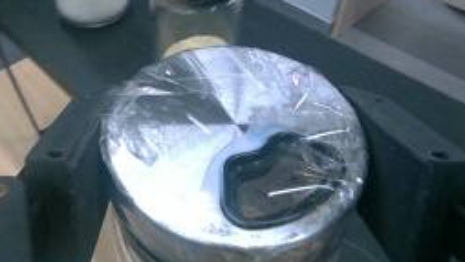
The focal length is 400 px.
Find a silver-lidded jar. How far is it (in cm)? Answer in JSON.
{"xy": [233, 147], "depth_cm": 8.3}
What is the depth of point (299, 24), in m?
0.39
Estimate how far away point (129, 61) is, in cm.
34.5
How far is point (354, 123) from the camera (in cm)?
8.9
